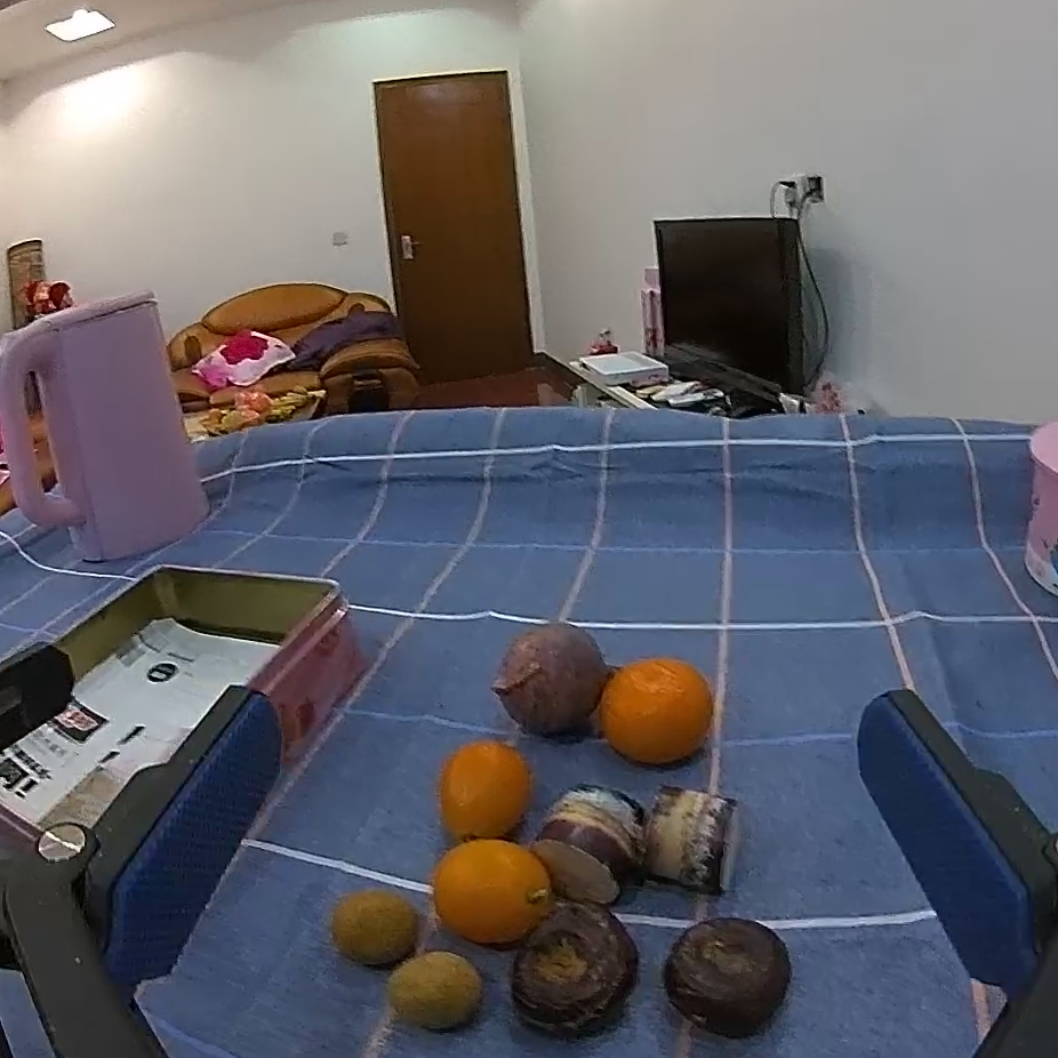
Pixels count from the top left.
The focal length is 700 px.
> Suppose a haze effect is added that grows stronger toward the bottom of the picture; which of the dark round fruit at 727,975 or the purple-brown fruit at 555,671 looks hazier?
The dark round fruit
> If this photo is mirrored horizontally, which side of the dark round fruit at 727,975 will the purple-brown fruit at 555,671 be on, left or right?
Right
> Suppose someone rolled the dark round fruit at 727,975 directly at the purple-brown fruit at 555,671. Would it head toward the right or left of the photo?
Left
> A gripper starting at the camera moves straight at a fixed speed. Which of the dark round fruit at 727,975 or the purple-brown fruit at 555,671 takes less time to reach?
The dark round fruit
